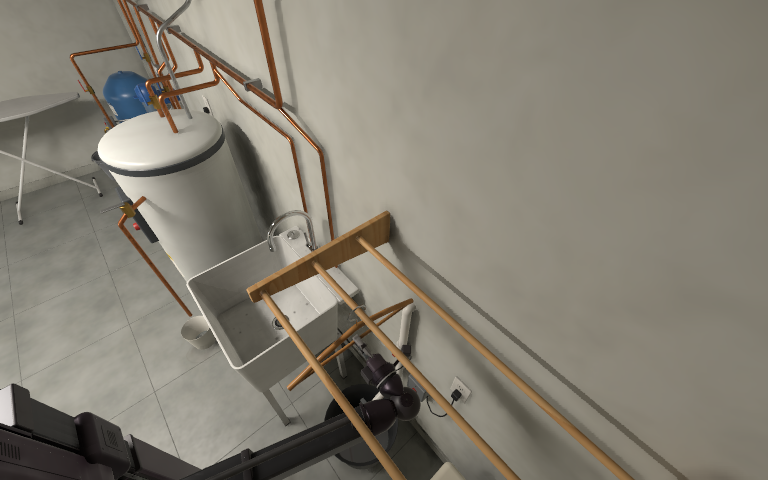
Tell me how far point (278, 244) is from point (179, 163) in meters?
0.591

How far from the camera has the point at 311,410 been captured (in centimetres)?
195.0

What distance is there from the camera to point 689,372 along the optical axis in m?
0.532

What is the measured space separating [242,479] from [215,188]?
1.370 m

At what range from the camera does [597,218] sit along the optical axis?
52.9 centimetres

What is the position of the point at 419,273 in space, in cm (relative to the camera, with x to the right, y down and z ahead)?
(11.3, 10.7, 104.6)

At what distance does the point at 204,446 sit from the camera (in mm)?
1812

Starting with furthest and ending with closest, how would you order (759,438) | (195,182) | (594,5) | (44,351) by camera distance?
(44,351), (195,182), (759,438), (594,5)

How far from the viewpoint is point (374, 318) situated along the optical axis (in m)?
0.847

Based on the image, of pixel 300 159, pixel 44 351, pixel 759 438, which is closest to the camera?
pixel 759 438

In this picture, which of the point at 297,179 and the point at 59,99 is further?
the point at 59,99

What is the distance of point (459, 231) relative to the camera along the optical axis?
2.632 ft

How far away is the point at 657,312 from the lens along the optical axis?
1.725 ft

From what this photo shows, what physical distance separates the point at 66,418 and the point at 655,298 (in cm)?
130.3

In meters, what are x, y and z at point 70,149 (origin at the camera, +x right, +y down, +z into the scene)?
(-3.165, -0.914, 3.313)

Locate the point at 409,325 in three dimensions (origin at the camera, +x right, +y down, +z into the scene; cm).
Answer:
(9.6, 32.3, 123.9)

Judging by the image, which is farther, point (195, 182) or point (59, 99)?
point (59, 99)

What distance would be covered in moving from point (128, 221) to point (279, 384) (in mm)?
2235

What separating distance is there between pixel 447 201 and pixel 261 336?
4.343 feet

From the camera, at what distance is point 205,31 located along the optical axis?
1500 millimetres

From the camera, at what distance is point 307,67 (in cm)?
98.1

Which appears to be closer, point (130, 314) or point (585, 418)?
point (585, 418)

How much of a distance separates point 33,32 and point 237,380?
11.024 ft
